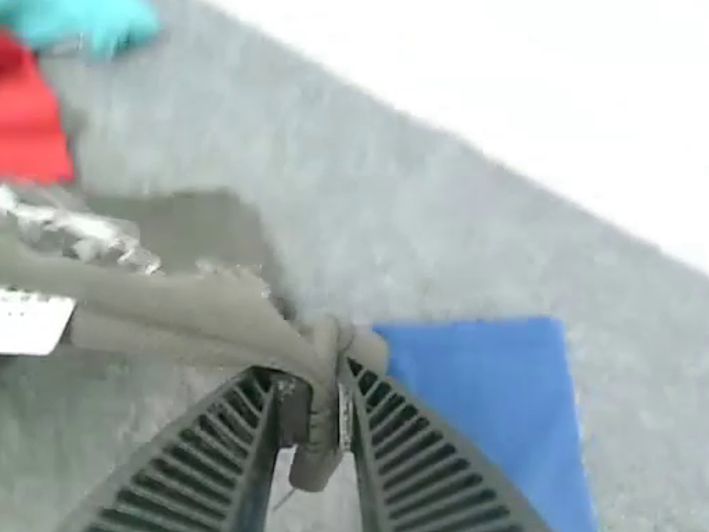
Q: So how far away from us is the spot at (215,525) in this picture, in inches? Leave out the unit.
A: 3.3
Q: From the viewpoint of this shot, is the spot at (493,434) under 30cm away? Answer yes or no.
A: no
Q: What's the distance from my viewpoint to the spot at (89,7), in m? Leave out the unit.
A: 0.437
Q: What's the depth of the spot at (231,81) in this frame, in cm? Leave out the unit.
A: 48.3
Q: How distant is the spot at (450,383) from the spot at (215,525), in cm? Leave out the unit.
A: 34.8
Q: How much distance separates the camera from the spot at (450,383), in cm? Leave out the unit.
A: 42.0
